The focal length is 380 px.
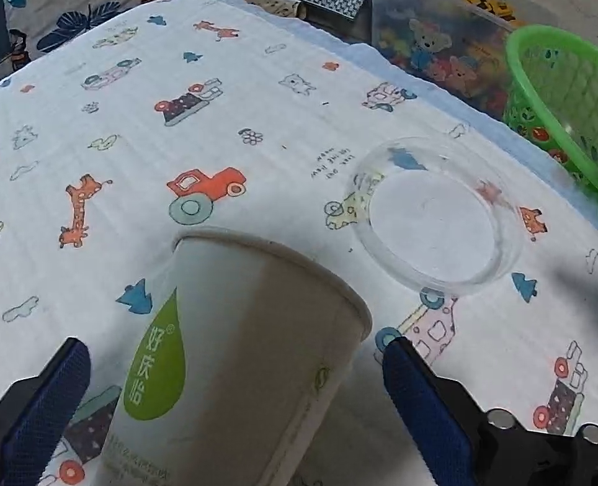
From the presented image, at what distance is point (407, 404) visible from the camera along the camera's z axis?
10.0 centimetres

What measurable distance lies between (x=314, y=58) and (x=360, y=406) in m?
0.255

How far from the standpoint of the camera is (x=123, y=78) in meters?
0.258

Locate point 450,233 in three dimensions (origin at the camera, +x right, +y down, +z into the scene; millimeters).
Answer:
(82, -5, 194)

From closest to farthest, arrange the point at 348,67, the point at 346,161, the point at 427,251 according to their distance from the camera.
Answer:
1. the point at 427,251
2. the point at 346,161
3. the point at 348,67

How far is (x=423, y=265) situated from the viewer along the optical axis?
0.596 feet

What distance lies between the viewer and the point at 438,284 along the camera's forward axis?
0.578 feet

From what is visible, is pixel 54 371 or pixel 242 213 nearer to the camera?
pixel 54 371

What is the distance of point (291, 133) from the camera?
0.227m

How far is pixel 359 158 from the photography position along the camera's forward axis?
0.719 feet

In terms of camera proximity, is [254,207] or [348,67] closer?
[254,207]

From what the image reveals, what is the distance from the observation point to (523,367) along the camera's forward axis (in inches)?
6.09

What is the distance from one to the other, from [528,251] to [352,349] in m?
0.147

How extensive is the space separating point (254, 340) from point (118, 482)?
5.2 cm

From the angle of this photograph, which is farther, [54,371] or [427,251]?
[427,251]

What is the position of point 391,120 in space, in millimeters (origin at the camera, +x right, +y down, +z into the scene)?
(64, -81, 243)

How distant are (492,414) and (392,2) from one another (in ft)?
2.781

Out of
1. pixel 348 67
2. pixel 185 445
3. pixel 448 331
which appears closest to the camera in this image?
pixel 185 445

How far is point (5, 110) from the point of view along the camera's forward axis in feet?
0.771

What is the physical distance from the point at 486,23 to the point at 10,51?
43.20 inches

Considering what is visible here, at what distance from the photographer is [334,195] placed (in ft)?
0.660

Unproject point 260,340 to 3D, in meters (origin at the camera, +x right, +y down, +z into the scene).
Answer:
(-0.009, 0.024, 0.090)

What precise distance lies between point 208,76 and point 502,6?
81.8 centimetres
